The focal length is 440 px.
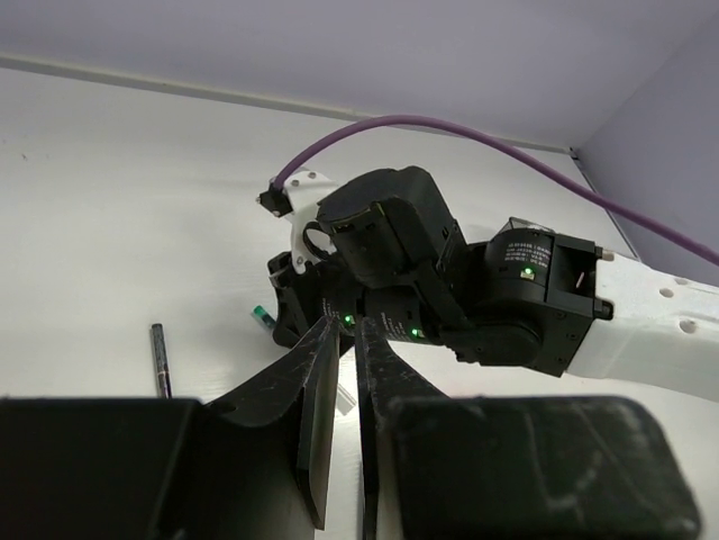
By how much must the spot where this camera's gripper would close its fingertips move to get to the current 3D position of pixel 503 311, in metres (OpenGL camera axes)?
(0.085, -0.003, -0.095)

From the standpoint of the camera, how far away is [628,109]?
862 mm

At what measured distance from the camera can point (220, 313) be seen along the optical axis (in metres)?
0.44

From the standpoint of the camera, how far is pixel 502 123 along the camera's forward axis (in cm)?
83.2

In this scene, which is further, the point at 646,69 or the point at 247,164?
the point at 646,69

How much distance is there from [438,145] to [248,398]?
2.375 ft

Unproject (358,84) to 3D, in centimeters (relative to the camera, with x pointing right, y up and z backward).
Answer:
(-0.6, 29.7, -68.0)

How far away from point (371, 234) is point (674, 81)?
0.84 m

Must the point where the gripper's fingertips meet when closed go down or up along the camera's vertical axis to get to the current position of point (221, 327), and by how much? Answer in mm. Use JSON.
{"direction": "down", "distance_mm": 34}

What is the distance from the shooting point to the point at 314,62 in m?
0.63

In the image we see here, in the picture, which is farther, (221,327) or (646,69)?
(646,69)

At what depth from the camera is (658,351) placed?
0.762 feet

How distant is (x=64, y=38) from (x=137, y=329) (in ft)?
1.26

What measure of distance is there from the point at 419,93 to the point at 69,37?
0.49 metres

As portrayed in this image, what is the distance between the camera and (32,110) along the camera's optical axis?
47.5 cm

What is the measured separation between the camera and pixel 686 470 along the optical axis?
0.56 metres

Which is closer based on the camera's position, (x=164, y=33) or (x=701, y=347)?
(x=701, y=347)

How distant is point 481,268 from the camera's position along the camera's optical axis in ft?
0.87

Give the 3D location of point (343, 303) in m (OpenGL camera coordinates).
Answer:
(-0.014, -0.019, -0.313)

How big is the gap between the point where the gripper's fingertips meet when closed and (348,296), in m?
0.16

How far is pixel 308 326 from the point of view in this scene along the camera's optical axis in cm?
34.2

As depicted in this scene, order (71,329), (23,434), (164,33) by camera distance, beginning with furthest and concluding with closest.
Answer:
(164,33), (71,329), (23,434)

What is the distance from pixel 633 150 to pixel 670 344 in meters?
0.78

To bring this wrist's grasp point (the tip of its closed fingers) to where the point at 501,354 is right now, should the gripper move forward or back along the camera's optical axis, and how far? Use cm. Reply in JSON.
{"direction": "forward", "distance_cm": 10.8}

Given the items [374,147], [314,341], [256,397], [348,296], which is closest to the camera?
[256,397]

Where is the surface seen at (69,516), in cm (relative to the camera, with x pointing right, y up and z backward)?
(-2.0, -1.7, -3.0)
